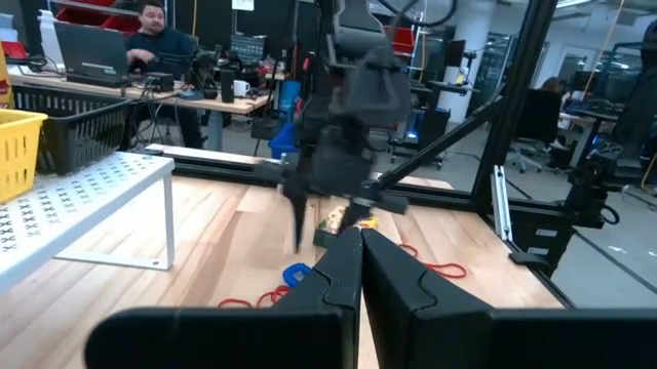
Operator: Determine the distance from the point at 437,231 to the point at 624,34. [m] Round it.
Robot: about 4.9 m
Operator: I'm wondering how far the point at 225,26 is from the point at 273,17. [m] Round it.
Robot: about 0.5 m
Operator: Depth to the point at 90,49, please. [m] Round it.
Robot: about 1.9 m
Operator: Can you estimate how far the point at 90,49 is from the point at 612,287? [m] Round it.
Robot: about 3.5 m
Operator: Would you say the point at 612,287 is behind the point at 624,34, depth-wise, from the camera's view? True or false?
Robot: false
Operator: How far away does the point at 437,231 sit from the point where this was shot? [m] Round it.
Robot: about 0.6 m
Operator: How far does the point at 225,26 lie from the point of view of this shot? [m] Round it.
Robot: about 3.6 m
